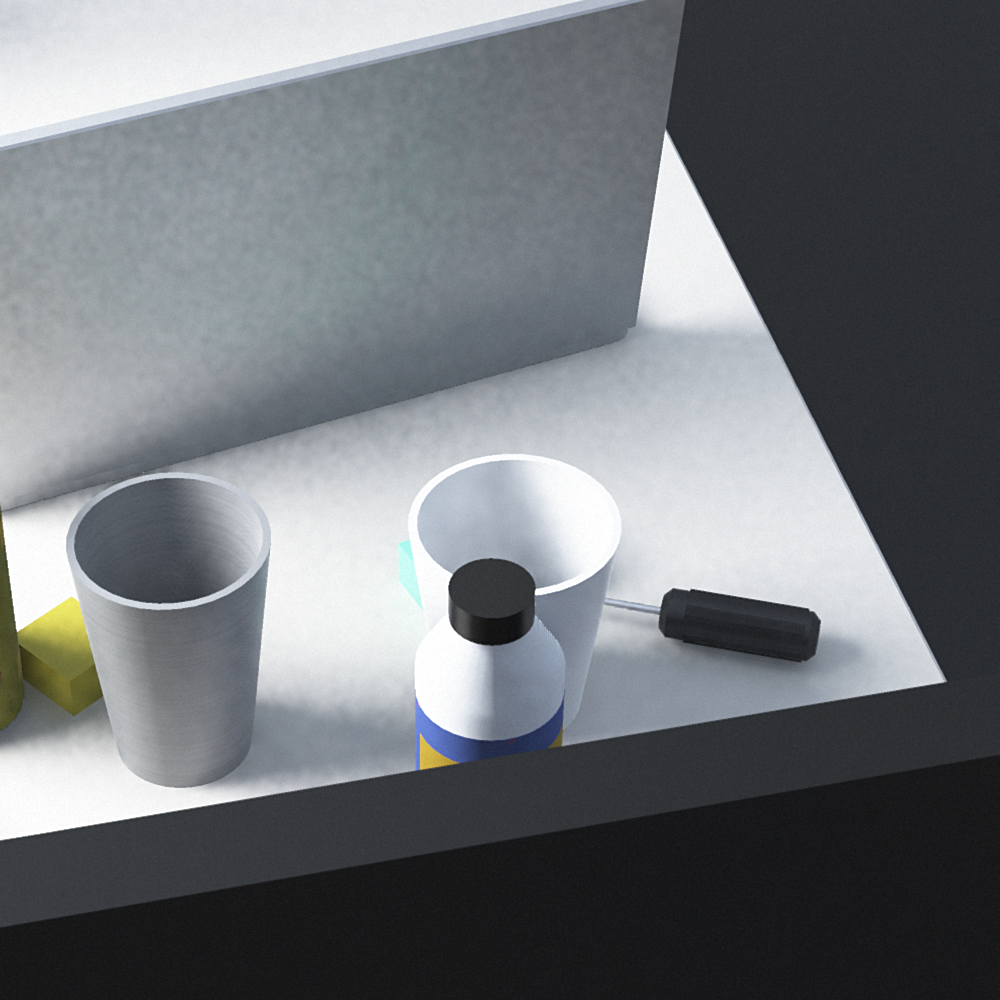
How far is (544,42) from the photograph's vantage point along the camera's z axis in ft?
3.68

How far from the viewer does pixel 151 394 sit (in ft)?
3.85

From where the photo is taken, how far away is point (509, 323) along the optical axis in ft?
4.06

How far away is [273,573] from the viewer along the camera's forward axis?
1163 mm

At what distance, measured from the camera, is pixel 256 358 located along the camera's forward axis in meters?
1.18

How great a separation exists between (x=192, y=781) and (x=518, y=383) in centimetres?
27.0

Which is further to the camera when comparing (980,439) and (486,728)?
(980,439)

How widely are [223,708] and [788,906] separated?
0.53 meters

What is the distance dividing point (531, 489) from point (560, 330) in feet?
0.59

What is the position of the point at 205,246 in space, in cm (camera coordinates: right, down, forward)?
(-11.4, -9.9, 112.5)

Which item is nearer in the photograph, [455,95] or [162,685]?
[162,685]

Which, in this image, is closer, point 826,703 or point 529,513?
point 826,703

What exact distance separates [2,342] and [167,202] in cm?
8.5

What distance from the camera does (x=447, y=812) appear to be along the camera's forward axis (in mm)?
516

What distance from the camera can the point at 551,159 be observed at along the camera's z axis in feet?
3.85

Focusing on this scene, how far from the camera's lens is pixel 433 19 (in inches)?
58.18

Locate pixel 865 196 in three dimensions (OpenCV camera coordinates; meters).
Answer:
(0.357, -0.296, 2.826)
